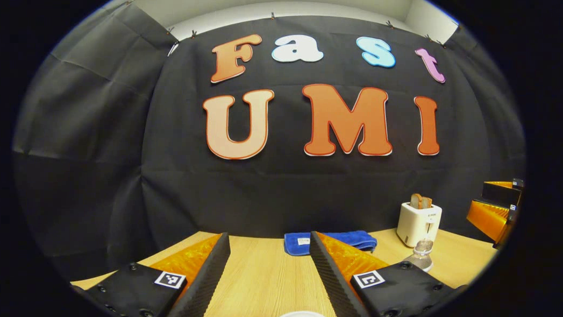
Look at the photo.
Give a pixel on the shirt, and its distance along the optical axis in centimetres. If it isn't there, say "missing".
missing
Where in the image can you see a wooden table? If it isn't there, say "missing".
(256,282)
